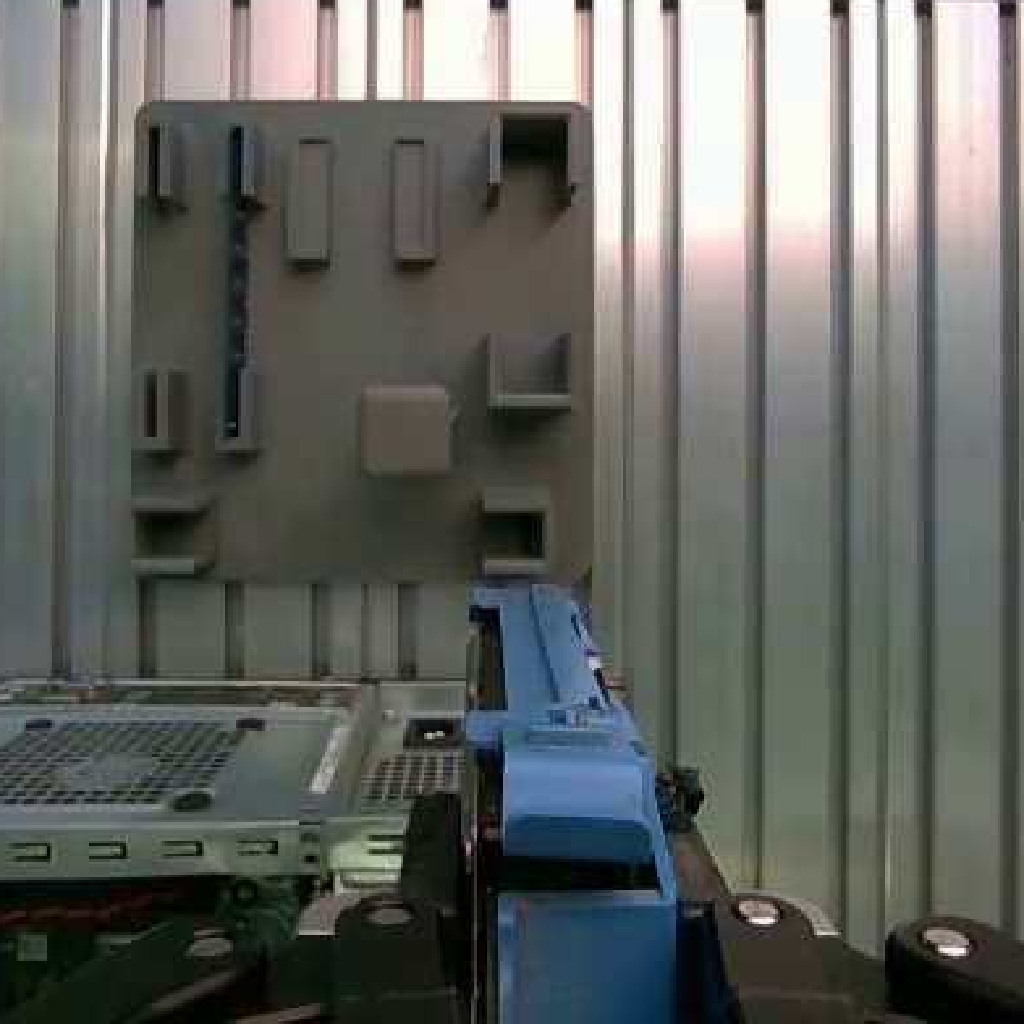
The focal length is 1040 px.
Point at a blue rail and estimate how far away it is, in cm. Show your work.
Pixel: (553, 750)
Edges: (474, 806), (658, 801)
Span in pixels = sqrt((658 - 474)**2 + (806 - 801)**2) = 184 px
Real span ~ 2.3 cm
Distance from the camera = focal length * real span / span in pixels = 1040 * 2.3 / 184 = 13.0 cm
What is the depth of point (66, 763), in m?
0.352
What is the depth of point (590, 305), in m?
0.468
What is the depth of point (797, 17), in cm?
47.9
